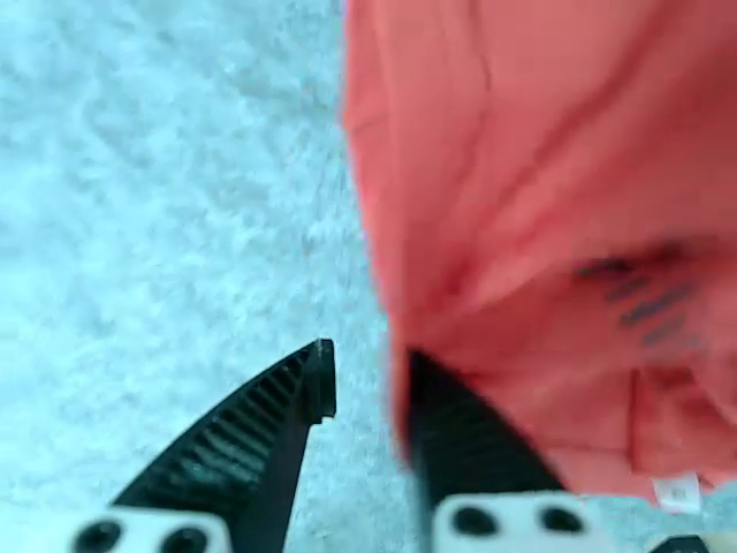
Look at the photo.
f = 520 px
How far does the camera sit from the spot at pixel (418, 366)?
Around 4.7 inches.

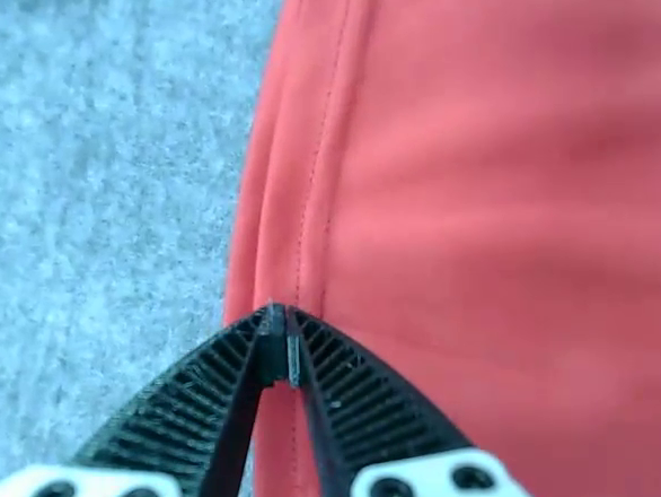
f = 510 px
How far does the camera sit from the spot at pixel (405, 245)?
Around 5.5 inches.

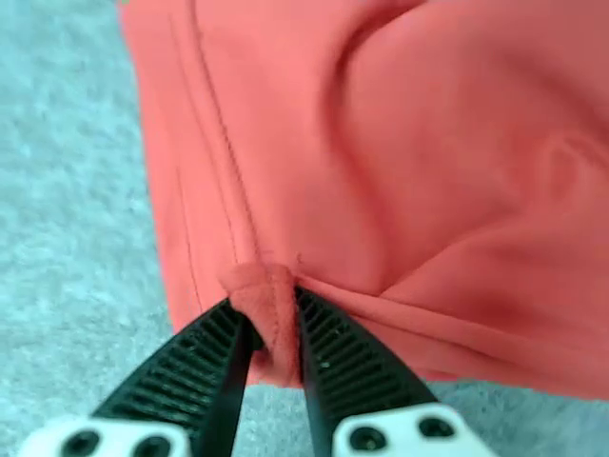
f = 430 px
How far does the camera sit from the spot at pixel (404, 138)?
Around 5.7 inches.

